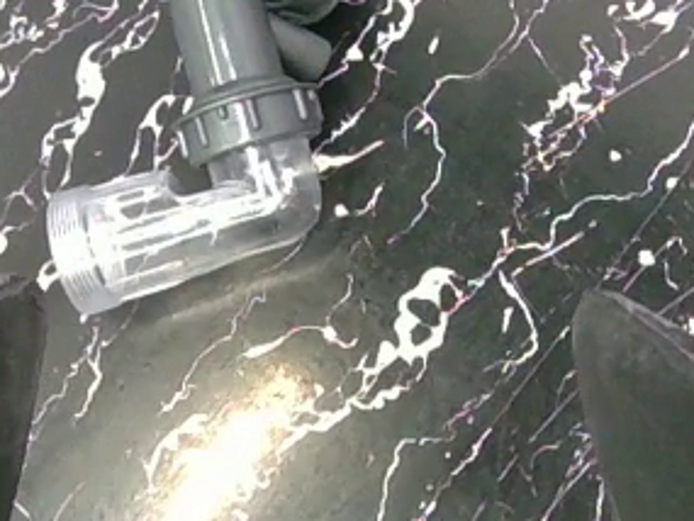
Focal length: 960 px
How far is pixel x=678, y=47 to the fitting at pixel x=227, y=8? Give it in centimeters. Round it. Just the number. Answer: 21
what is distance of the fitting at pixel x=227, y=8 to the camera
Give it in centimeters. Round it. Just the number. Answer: 41
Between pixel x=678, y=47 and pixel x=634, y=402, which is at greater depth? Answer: pixel x=678, y=47
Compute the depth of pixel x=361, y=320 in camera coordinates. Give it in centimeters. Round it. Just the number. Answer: 43
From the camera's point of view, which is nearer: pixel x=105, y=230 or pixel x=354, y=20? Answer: pixel x=105, y=230
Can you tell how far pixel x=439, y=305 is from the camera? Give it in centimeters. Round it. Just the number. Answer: 42
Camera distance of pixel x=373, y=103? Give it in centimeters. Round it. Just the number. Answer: 46
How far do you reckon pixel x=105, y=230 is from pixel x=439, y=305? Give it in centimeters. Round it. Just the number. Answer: 15
